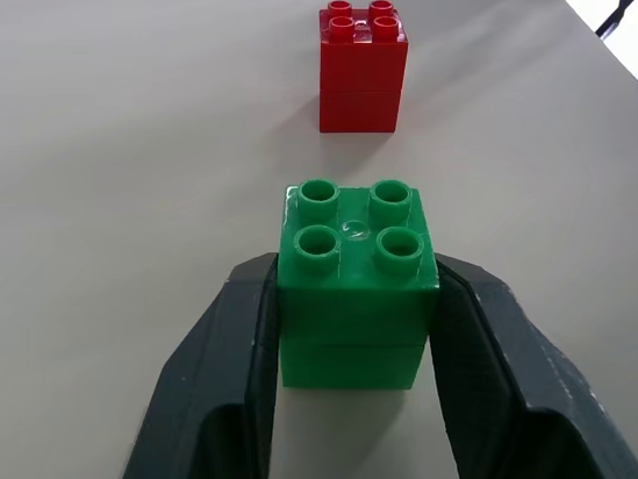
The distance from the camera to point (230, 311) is 75 millimeters.
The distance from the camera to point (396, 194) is 99 millimeters.
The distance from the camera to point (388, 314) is 89 millimeters.
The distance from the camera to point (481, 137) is 171 millimeters.
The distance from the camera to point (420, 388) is 97 millimeters.
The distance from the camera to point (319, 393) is 96 millimeters.
